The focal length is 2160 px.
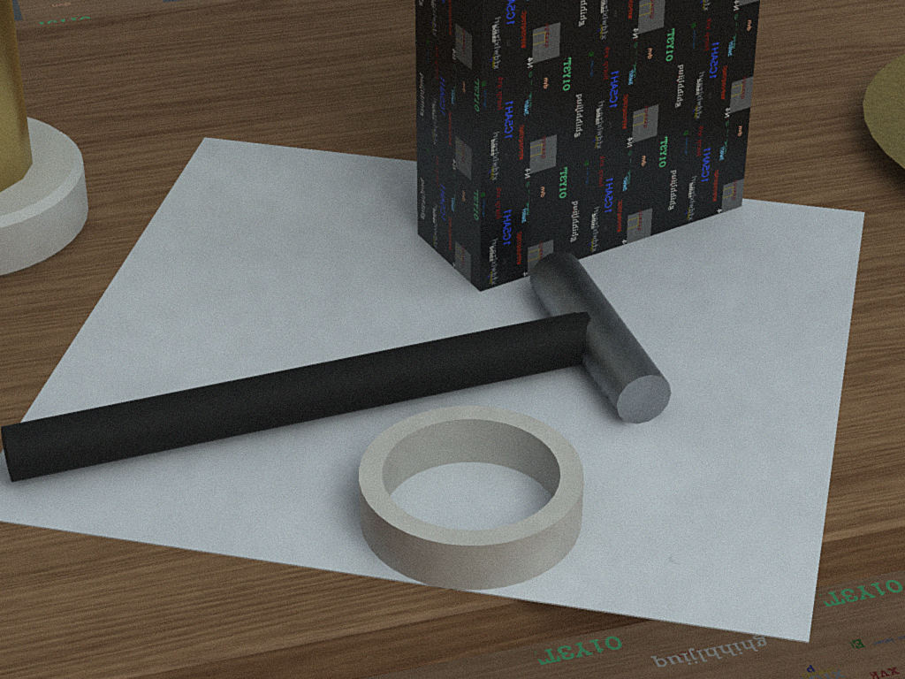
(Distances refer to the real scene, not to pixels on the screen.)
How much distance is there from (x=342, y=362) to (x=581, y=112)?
17.9 centimetres

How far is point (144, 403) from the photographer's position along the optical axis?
3.139ft

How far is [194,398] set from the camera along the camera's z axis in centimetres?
96.0

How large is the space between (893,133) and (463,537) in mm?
425

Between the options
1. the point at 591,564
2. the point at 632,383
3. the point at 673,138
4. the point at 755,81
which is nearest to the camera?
the point at 591,564

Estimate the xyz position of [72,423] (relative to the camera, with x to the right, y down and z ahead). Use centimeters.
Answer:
(-16.7, 3.7, 94.5)

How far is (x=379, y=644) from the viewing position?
882mm

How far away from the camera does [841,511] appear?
0.936m

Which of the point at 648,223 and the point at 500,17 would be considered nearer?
the point at 500,17

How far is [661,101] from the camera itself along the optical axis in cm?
107.4

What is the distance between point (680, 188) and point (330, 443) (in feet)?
0.830

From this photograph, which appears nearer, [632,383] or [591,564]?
[591,564]

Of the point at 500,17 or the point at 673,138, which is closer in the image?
the point at 500,17

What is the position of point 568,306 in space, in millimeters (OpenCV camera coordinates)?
(55, -16, 1026)

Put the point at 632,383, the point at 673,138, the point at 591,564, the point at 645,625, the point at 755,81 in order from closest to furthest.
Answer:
the point at 591,564 → the point at 632,383 → the point at 673,138 → the point at 755,81 → the point at 645,625

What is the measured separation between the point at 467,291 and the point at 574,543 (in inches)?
7.88

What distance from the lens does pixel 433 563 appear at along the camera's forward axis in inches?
34.98

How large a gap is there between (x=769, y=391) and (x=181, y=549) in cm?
28.6

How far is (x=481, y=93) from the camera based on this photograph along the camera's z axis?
101.2cm

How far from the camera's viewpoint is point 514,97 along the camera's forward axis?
1.023 m

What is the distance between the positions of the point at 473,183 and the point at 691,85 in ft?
0.411

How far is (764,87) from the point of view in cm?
125.5

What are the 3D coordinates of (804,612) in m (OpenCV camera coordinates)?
(0.144, 0.111, 0.882)
